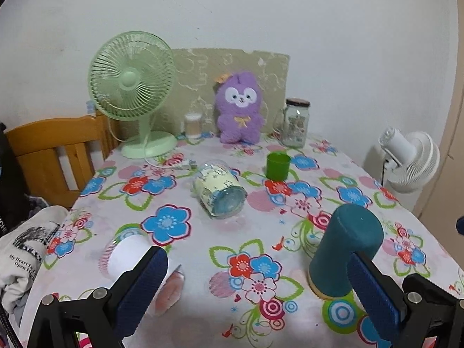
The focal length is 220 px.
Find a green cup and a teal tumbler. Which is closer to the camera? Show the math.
Green cup: pixel (277, 161), depth ≈ 48.1 cm
Teal tumbler: pixel (353, 229), depth ≈ 18.5 cm
Comparison: 18.5 < 48.1
Answer: teal tumbler
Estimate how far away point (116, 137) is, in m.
0.588
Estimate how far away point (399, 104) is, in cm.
80.9
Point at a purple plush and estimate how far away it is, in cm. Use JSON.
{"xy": [238, 97], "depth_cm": 58.9}
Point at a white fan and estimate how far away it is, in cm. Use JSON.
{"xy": [415, 154], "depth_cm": 69.8}
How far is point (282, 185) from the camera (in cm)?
44.5
